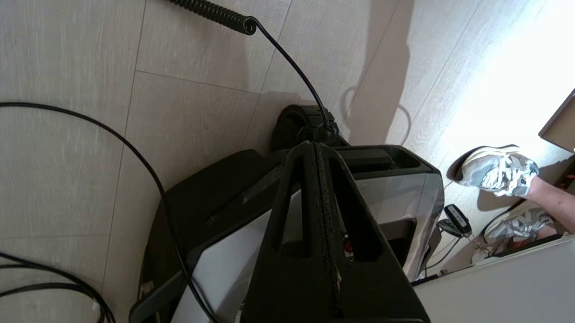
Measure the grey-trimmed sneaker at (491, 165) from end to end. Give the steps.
Physical size ~ 19.6 cm
Edges: (466, 158), (532, 178)
Apparent size = sqrt((532 - 466)**2 + (178 - 158)**2) = 69 px
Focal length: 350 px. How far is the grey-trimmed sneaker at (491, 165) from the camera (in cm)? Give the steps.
Distance = focal length * physical size / apparent size = 350 * 19.6 / 69 = 99.4 cm
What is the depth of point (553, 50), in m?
0.871
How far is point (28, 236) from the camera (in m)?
0.589
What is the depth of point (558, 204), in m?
0.927
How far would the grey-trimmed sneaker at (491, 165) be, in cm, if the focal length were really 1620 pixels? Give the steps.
Distance = focal length * physical size / apparent size = 1620 * 19.6 / 69 = 460.2 cm
